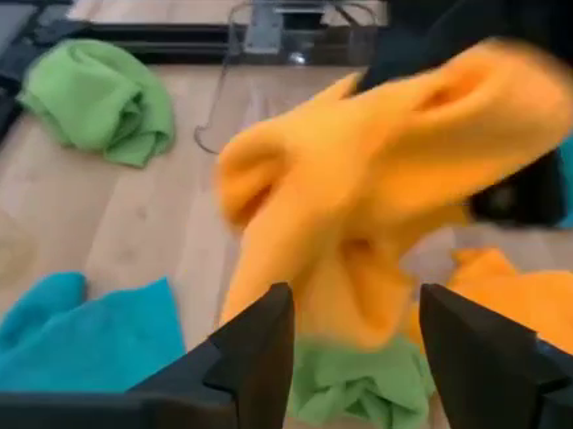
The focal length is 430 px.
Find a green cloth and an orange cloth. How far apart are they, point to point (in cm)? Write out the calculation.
Green cloth: at (98, 99), depth: about 48.8 cm
Orange cloth: at (462, 128), depth: about 15.7 cm
Offset in the image plane: about 32.8 cm
Depth offset = 48.8 - 15.7 = 33.1 cm
Distance = sqrt(offset in the image plane^2 + depth offset^2) = sqrt(32.8^2 + 33.1^2) = 46.6 cm
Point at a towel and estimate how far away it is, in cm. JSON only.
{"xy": [74, 345], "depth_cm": 33.2}
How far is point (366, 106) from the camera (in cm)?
15.9
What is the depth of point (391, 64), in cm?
17.6
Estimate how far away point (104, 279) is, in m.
0.421
